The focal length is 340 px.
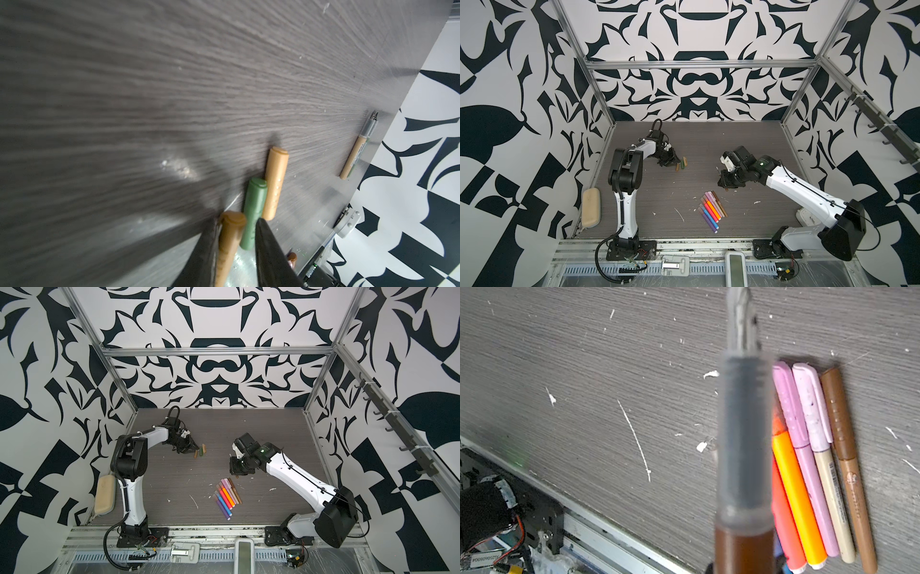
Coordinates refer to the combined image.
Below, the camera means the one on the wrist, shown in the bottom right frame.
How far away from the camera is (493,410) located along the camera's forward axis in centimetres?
46.2

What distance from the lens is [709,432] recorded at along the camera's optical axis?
0.285 metres

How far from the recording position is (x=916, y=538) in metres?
0.212

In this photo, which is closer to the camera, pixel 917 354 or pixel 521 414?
pixel 917 354

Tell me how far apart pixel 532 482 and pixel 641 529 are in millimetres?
169

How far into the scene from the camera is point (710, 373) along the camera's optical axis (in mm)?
269

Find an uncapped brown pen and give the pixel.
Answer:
(743, 550)

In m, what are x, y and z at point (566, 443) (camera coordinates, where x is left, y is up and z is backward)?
(0.129, -0.010, -0.397)

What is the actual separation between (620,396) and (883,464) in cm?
23.3

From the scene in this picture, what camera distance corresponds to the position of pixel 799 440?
228 mm

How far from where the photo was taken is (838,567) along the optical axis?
25.1cm

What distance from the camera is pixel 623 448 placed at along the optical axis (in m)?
0.348

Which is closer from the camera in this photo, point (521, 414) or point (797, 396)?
point (797, 396)

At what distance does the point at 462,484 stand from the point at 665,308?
402 millimetres

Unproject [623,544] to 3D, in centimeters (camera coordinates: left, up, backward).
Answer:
(6.5, -10.9, -38.6)

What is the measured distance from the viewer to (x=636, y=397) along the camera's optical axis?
322 millimetres

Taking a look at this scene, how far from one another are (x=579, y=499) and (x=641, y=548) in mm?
93
